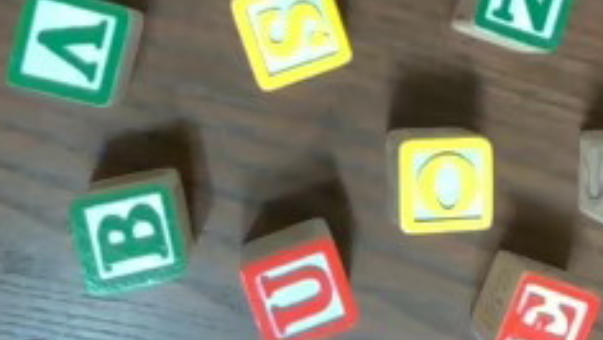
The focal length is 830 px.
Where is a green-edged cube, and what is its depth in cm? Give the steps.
Location: (72, 57)
Edge pixels: (19, 33), (130, 62)
Apparent size = sqrt((130 - 19)**2 + (62 - 33)**2) = 115 px
Real size ~ 3.2 cm
Depth = focal length * real size / apparent size = 830 * 3.2 / 115 = 23.1 cm
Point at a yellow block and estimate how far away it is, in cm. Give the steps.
Location: (295, 34)
Edge pixels: (243, 46), (338, 15)
Apparent size = sqrt((338 - 243)**2 + (46 - 15)**2) = 100 px
Real size ~ 3.0 cm
Depth = focal length * real size / apparent size = 830 * 3.0 / 100 = 24.9 cm
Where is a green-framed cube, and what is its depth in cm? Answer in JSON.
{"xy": [514, 6], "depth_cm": 26.3}
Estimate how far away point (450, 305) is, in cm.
29.7
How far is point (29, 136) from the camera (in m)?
0.269
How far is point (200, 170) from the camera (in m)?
0.279
